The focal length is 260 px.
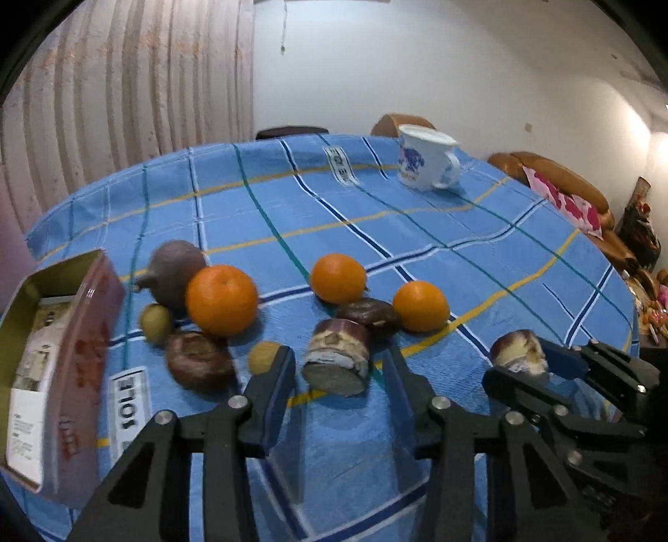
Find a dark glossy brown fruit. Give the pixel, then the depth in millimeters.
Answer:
(368, 316), 145 millimeters

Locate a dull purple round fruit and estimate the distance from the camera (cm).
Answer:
(175, 273), 14.4 cm

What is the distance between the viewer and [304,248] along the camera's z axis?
233 mm

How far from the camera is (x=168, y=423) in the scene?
6.2 cm

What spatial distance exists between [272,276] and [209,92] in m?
2.051

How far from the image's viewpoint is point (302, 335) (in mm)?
163

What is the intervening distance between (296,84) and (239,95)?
0.571 meters

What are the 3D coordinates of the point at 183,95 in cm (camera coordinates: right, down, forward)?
(-96.4, -121.7, 105.8)

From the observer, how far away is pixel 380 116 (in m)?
2.060

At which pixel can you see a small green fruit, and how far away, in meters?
(155, 323), 0.135 meters

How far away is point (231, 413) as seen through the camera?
0.233ft

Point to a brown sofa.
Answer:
(559, 182)

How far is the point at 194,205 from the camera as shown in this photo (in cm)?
29.6

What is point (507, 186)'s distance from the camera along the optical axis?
13.33 inches

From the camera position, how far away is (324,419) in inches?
4.75

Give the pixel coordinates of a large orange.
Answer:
(221, 300)

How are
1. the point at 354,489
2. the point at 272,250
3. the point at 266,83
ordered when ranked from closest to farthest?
the point at 354,489
the point at 272,250
the point at 266,83

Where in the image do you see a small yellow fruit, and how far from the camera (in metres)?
(264, 357), 0.126 metres

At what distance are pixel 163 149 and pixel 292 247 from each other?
143.5cm

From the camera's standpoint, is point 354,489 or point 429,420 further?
point 354,489

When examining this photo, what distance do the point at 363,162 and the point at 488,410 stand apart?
408 millimetres

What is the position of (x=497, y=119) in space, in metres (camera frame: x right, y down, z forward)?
(1.698, -1.772, 1.857)

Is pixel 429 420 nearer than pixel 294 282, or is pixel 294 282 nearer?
pixel 429 420
